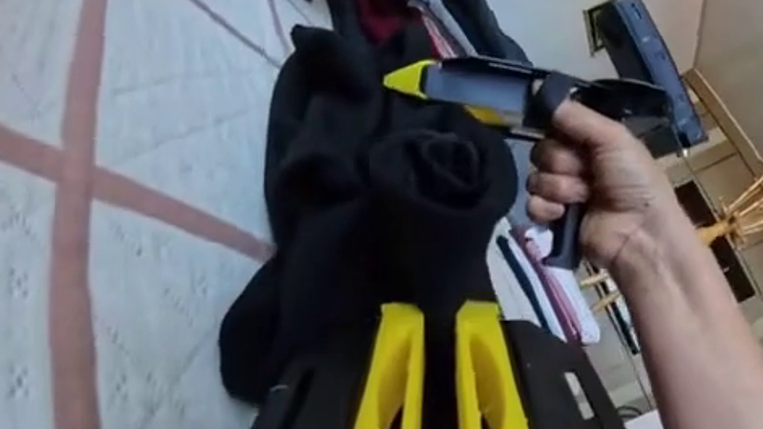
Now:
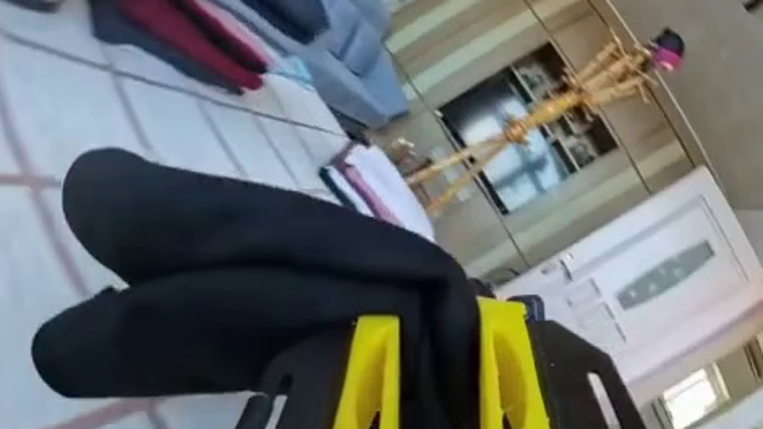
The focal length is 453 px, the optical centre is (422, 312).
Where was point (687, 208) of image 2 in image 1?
out of view
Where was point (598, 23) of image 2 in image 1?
[740, 165]
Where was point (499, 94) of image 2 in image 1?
hidden
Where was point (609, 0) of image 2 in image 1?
[751, 142]
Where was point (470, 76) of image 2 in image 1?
hidden
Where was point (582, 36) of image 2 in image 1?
[724, 177]
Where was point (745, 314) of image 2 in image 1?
out of view
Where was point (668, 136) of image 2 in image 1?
out of view
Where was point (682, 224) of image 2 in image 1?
out of view
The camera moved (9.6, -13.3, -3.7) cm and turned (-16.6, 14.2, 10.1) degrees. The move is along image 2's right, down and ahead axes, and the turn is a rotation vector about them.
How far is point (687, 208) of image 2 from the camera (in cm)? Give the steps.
Same point in image 1: out of view, so can't triangulate
Depth ≈ 228.3 cm
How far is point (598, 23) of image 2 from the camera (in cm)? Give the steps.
Same point in image 1: (740, 165)
Lens distortion: too large to triangulate
Depth ≈ 339.3 cm
